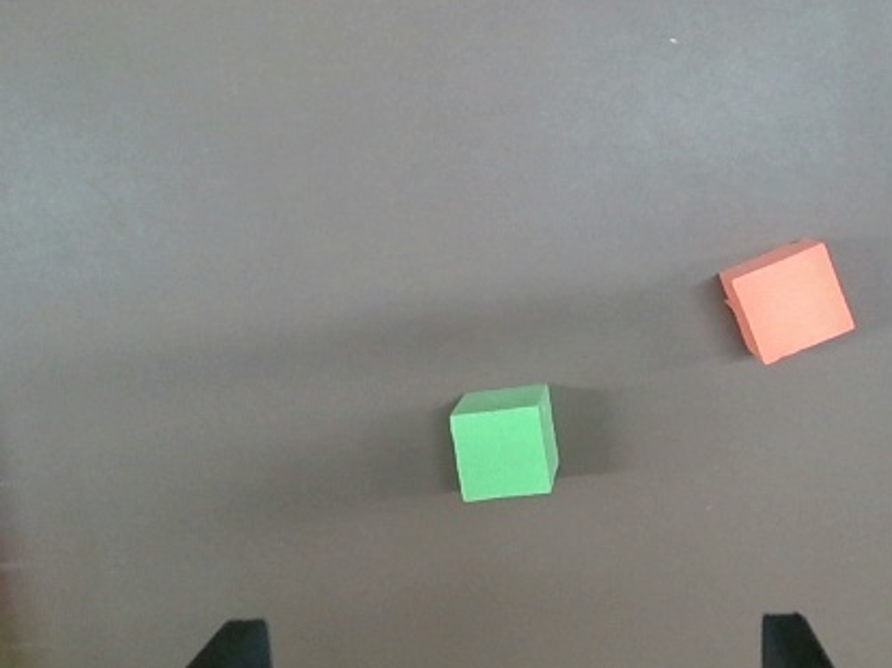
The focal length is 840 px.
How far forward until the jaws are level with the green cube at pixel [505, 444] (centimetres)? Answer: 37.5
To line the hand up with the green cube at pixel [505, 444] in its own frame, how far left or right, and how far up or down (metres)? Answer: 0.030 to the left, 0.062 down
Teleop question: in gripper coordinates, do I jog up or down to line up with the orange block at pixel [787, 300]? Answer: up
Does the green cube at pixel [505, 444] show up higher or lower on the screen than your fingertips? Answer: higher
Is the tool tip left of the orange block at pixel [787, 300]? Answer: yes
